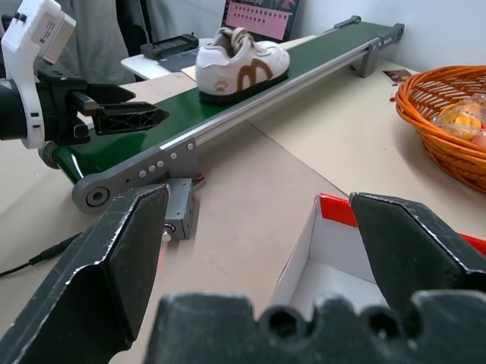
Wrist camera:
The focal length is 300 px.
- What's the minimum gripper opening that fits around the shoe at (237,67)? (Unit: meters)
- approximately 0.086 m
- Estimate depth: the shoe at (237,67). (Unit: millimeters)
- approximately 360 mm
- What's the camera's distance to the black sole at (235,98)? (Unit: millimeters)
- approximately 382 mm
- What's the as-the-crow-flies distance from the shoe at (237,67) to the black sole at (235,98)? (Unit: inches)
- approximately 1.5 in
